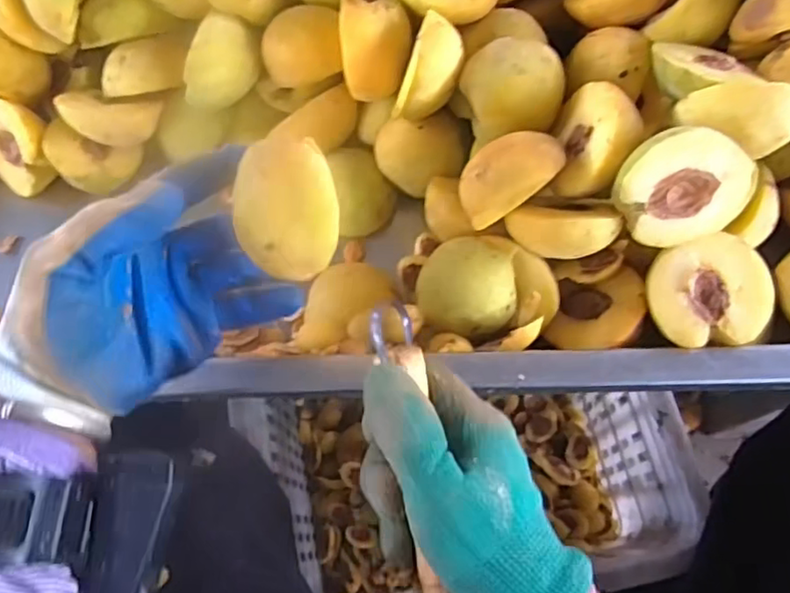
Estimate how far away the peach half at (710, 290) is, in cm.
35.8
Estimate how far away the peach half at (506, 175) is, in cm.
36.1
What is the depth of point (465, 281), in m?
0.36
